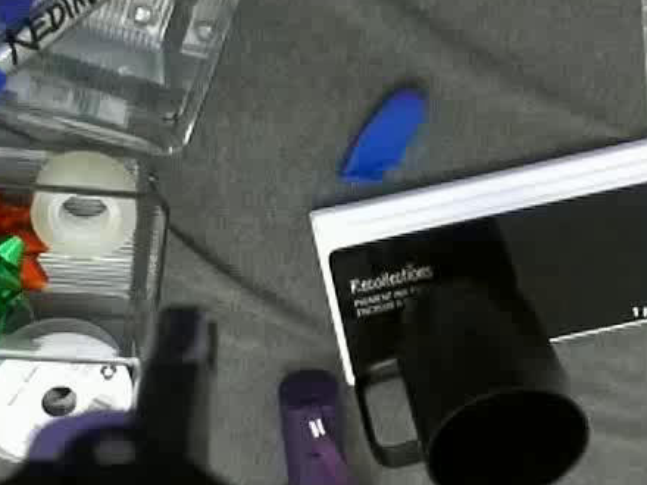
### How far from the camera would you say point [11, 221] is?
Roughly 53.7cm

### Camera-to-point [222, 193] range?
Roughly 57.6cm

### What depth would a depth sensor at the camera report for point [81, 371]?
Roughly 60.1cm

### Distance of point [412, 451] from the lens?
Roughly 54.9cm

### For point [80, 356] and point [163, 121], whose distance to the camera is larger?
Point [80, 356]

### What's the depth of point [453, 127] in this frame?
Roughly 56.8cm

### Find the real distance, not the image one, between point [222, 193] and point [11, 221].
Roughly 11.0cm

